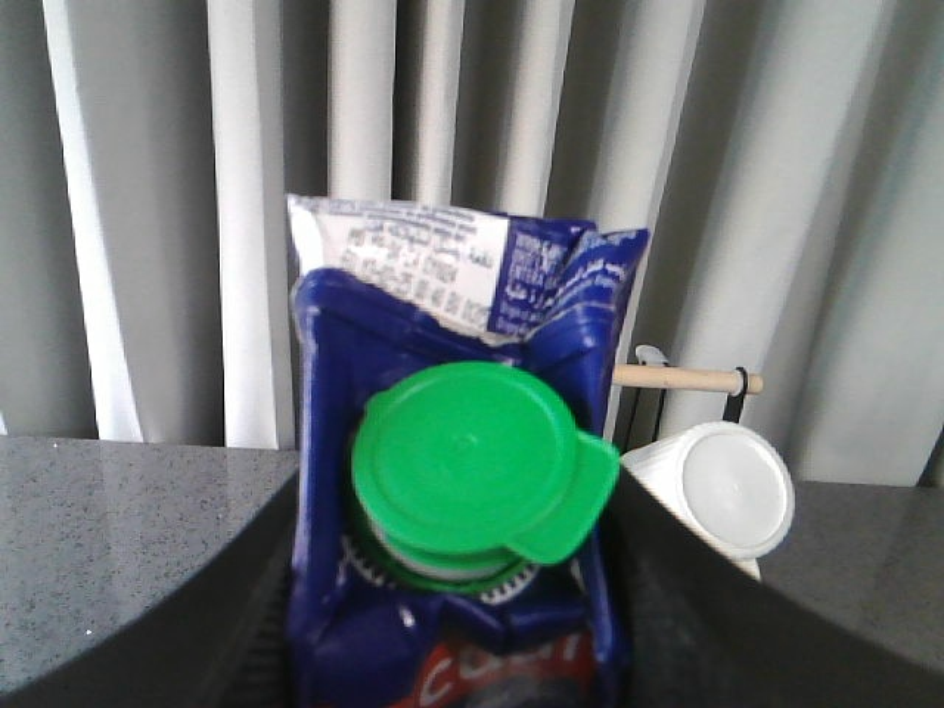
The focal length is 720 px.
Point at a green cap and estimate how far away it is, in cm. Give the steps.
Position in the image: (480, 480)
Edges: (354, 489), (610, 447)
Size in the image = sqrt((610 - 354)^2 + (489 - 447)^2) = 259 px
Actual size: about 3.1 cm
Distance = focal length * actual size / size in the image = 720 * 3.1 / 259 = 8.6 cm
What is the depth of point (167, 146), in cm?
54.0
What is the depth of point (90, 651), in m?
0.067
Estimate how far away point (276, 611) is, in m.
0.080
